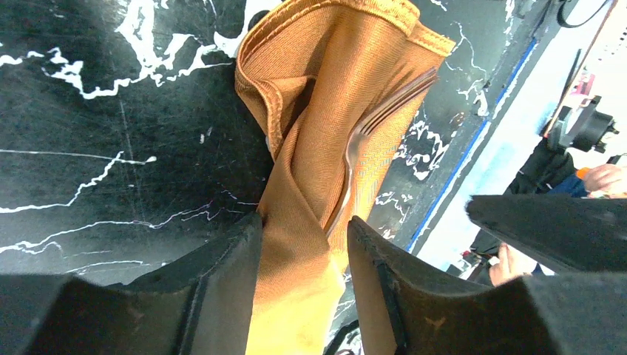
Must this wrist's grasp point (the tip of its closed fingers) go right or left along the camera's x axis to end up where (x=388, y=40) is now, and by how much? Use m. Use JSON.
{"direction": "right", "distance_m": 0.029}

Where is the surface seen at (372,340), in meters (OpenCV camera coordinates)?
(0.019, 0.047, 0.093)

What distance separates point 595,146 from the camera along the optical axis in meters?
0.857

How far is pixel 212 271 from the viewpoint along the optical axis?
0.081 m

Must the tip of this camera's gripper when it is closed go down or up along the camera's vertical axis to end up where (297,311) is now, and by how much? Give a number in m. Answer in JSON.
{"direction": "down", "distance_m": 0.057}

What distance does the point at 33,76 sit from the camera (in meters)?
0.071

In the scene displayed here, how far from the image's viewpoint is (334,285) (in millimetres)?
183

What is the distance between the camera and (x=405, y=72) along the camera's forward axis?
147 millimetres

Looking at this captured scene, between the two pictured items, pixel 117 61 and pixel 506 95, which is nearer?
pixel 117 61

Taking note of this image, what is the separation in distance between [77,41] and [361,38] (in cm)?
7.7

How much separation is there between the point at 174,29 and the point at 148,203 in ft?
0.184

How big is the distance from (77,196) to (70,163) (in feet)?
0.035

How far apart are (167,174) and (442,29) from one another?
0.169 metres

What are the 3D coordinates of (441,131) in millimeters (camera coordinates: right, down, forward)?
(110, -41, 263)

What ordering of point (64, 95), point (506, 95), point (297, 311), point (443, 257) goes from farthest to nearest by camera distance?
point (443, 257), point (506, 95), point (297, 311), point (64, 95)

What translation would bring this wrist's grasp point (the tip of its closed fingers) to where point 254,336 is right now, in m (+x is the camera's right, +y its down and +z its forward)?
(-0.026, 0.067, 0.024)

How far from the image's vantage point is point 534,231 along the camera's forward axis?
12.2cm

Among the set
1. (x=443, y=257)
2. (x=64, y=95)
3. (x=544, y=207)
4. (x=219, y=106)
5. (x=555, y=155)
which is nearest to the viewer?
(x=64, y=95)

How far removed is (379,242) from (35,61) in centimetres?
10.3

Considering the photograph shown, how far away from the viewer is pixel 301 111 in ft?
0.401

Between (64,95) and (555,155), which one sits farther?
(555,155)

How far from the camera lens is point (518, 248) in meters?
0.125

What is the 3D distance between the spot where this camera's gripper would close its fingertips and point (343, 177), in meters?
0.032

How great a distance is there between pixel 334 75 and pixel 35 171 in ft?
0.293

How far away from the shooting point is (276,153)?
12.6 cm

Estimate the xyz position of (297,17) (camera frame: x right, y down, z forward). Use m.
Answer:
(-0.003, -0.054, 0.105)
